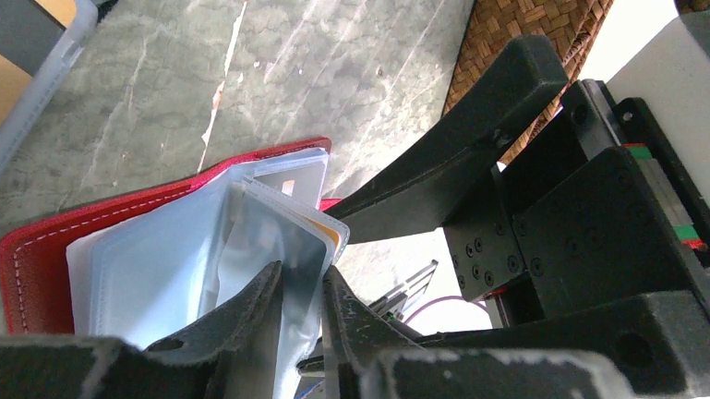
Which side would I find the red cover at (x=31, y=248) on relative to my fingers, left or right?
left

